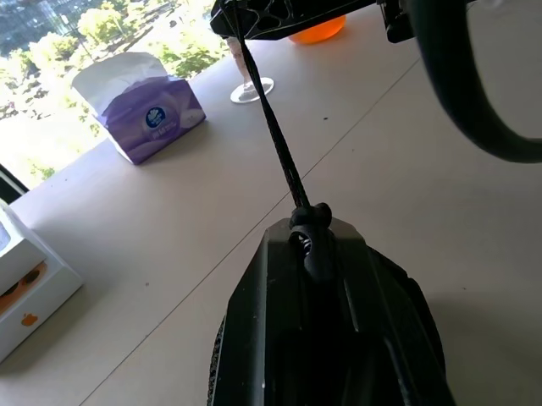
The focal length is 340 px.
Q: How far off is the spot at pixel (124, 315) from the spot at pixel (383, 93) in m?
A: 0.327 m.
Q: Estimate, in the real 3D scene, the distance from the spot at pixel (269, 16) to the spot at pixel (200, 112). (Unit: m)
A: 0.367 m.
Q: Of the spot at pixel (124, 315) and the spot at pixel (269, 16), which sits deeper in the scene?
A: The spot at pixel (124, 315).
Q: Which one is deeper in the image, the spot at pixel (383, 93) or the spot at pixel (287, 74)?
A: The spot at pixel (287, 74).
